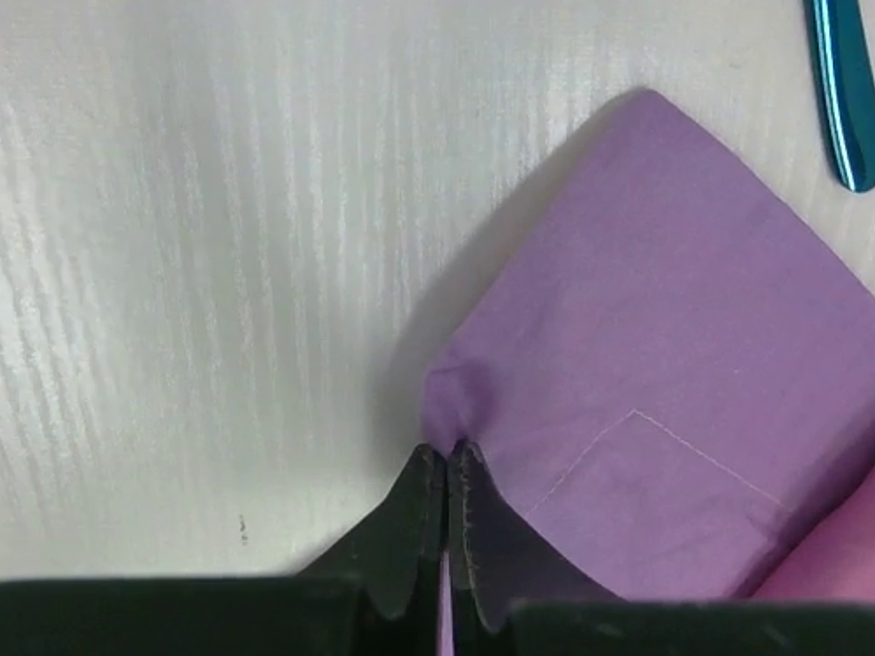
Quick one: lateral offset from the jaws to the shiny blue spoon seen at (840,55)? A rough figure will do. Spell it out. Right: seven centimetres
Measured only along the gripper's pointing direction, how far away from the fingertips is the shiny blue spoon seen at (840,55)? A rough figure will do. Spell it out. Four centimetres
